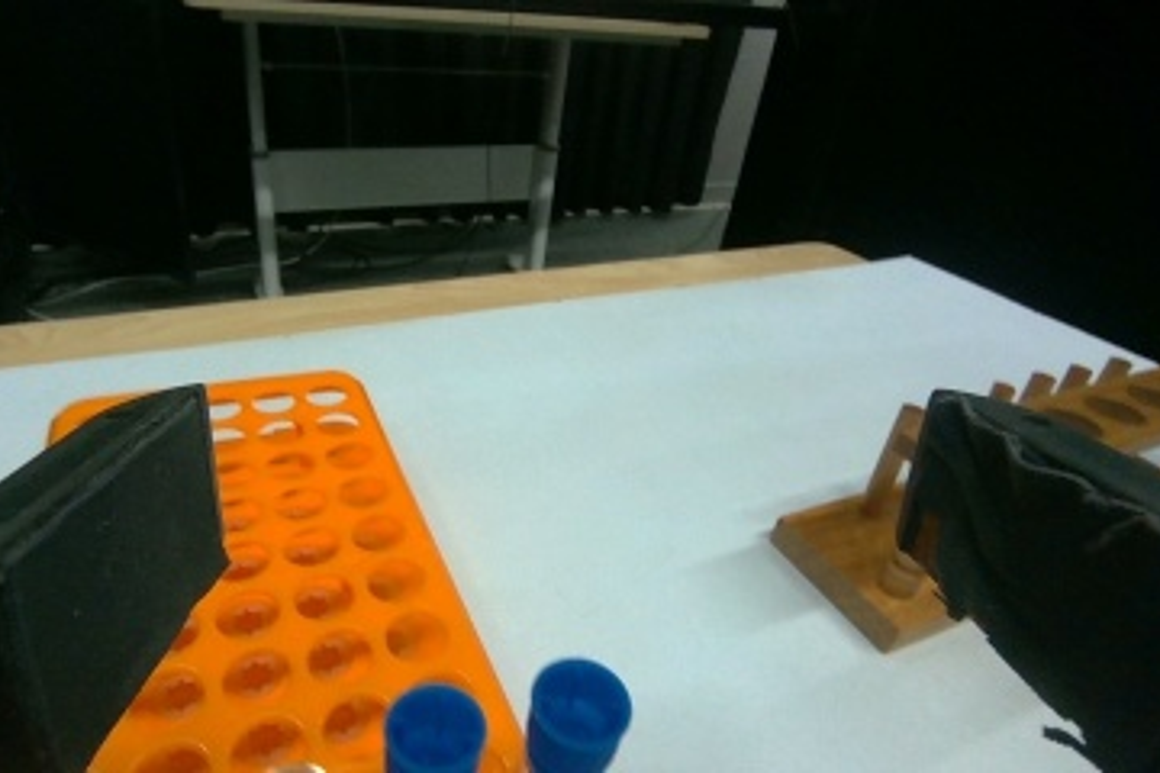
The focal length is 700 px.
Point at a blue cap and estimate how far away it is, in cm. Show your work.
Location: (581, 700)
Edges: (533, 716), (629, 716)
Apparent size = 629 - 533 = 96 px
Real size ~ 1.6 cm
Depth = focal length * real size / apparent size = 700 * 1.6 / 96 = 11.7 cm
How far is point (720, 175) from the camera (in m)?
2.791
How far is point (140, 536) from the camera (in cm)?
7.1
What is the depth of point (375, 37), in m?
1.838
